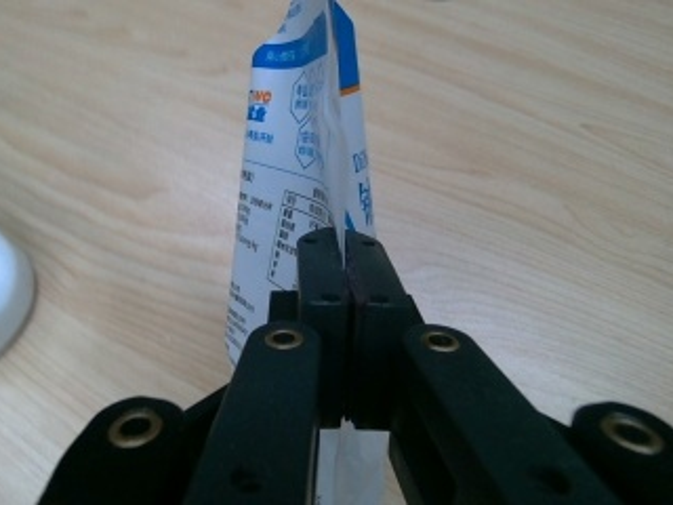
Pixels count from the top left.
nearer of the spot at pixel (335, 91) and the spot at pixel (516, 257) - The spot at pixel (335, 91).
farther one between the spot at pixel (592, 236) and the pouch near (299, 158) - The spot at pixel (592, 236).
the spot at pixel (301, 276) or the spot at pixel (615, 333) in front - The spot at pixel (301, 276).
est. distance the pouch near (299, 158) to the spot at pixel (592, 236) - 19.9 cm.
